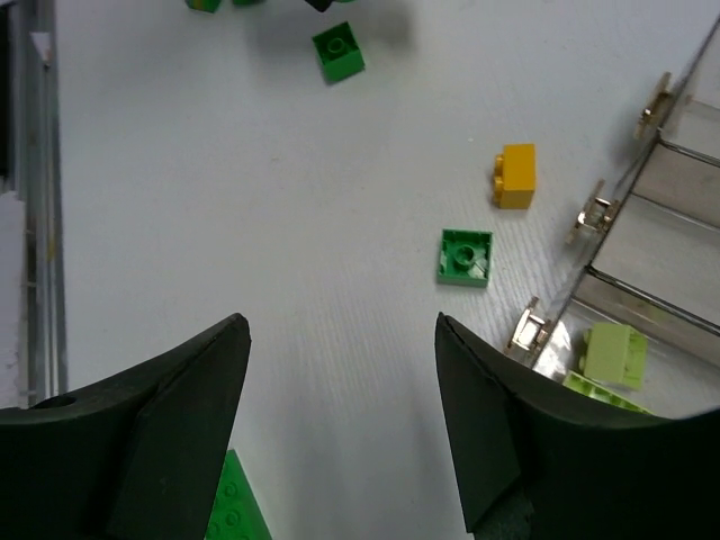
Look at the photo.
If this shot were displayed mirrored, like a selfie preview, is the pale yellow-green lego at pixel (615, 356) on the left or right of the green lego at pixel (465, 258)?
left

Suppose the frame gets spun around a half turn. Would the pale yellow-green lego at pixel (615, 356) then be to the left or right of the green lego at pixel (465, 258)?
left

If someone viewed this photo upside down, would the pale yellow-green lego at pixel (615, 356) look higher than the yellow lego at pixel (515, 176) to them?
yes

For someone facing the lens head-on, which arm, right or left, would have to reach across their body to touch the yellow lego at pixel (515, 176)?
right

